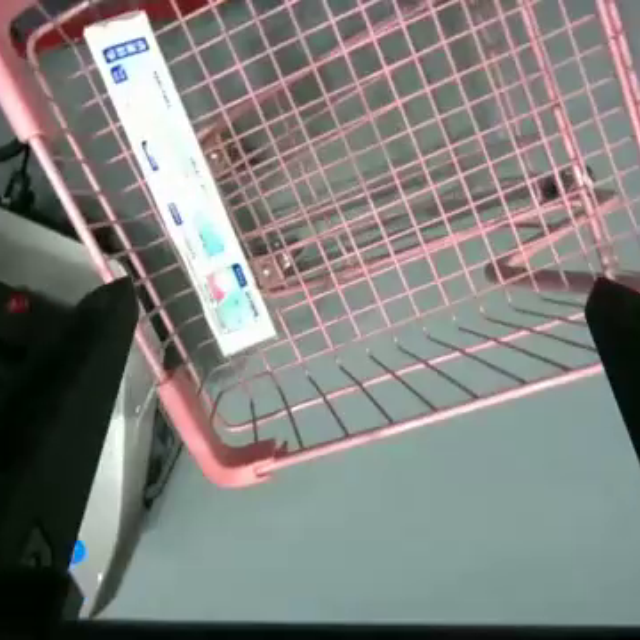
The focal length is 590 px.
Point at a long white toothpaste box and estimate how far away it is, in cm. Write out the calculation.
Location: (182, 187)
Edges: (152, 194), (208, 171)
Size in pixels = sqrt((208 - 152)^2 + (194 - 171)^2) = 61 px
Real size ≈ 4.0 cm
Depth = focal length * real size / size in pixels = 590 * 4.0 / 61 = 38.7 cm
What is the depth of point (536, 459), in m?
1.190
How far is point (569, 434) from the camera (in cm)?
117.6
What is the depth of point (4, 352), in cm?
86.3
